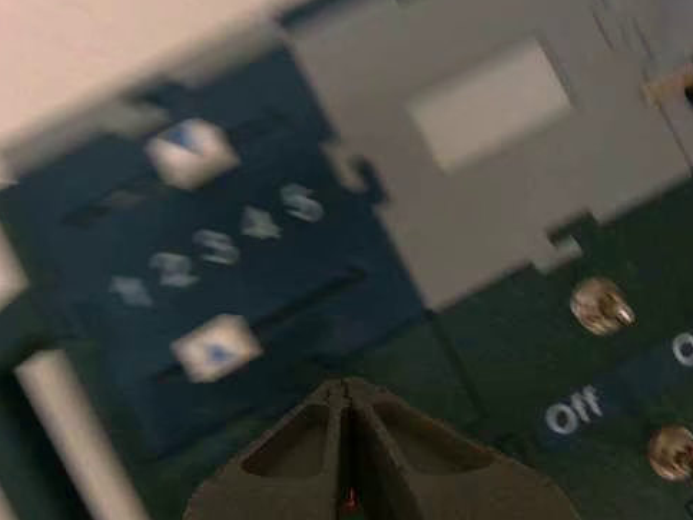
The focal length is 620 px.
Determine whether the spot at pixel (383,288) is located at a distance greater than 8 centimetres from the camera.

yes

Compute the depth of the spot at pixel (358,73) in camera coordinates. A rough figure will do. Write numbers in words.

twenty centimetres

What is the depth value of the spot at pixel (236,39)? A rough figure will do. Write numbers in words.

twenty centimetres

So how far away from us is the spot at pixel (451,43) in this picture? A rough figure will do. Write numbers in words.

twenty-one centimetres

